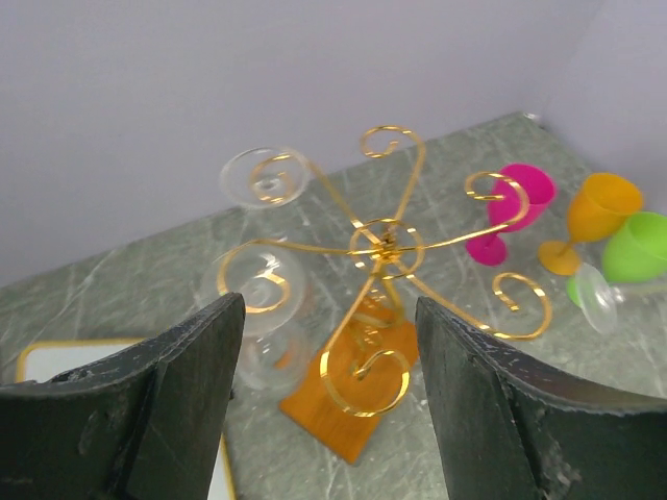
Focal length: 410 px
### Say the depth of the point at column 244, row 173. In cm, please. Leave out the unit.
33.3

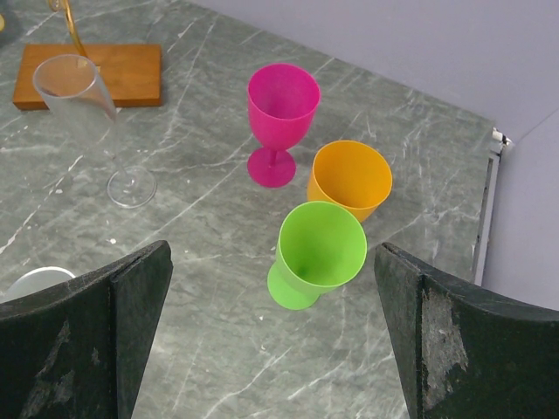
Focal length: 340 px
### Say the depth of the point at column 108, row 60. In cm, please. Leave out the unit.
56.2

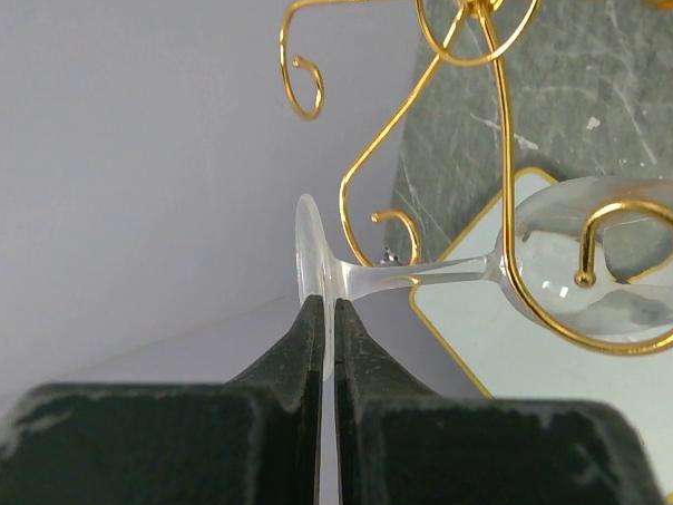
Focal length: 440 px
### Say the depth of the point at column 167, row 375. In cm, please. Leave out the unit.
58.3

